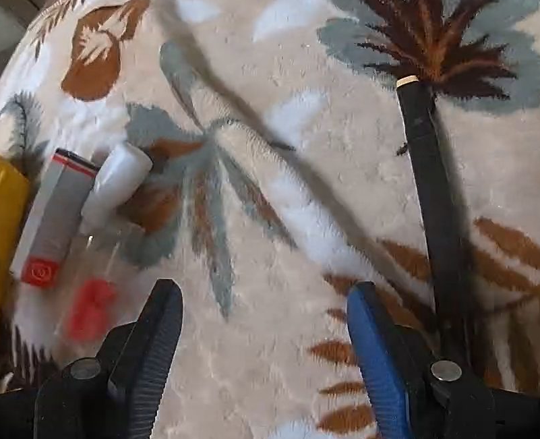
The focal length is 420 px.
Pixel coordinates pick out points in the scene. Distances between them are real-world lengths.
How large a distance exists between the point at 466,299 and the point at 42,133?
0.343 meters

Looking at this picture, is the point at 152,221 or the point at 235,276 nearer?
the point at 235,276

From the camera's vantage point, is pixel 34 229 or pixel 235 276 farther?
pixel 34 229

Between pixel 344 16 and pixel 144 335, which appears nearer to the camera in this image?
pixel 144 335

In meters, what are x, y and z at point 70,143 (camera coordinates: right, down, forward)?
(-0.160, -0.059, 0.303)

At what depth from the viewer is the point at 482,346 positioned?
0.465 ft

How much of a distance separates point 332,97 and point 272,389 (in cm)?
15.0

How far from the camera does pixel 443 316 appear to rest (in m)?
0.148

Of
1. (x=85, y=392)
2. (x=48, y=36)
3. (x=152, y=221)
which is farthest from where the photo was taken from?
(x=48, y=36)

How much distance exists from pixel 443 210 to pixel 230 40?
18.9cm

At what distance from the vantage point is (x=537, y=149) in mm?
134

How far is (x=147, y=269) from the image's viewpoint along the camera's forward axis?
0.753 feet

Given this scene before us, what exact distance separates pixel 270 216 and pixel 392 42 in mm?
110

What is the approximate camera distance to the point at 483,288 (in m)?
0.149

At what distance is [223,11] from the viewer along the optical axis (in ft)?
0.916

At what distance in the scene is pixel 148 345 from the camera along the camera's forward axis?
0.089m

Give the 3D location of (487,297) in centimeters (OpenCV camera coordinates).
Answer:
(8.6, 3.2, 14.7)

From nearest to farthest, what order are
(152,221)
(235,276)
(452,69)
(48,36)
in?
(452,69) < (235,276) < (152,221) < (48,36)

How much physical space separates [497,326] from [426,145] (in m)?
0.083

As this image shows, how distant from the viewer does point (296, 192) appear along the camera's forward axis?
0.188 metres

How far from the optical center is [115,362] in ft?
0.269

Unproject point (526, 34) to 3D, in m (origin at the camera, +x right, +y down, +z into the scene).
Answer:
(0.108, -0.076, 0.138)

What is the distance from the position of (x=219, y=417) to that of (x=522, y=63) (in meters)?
0.209
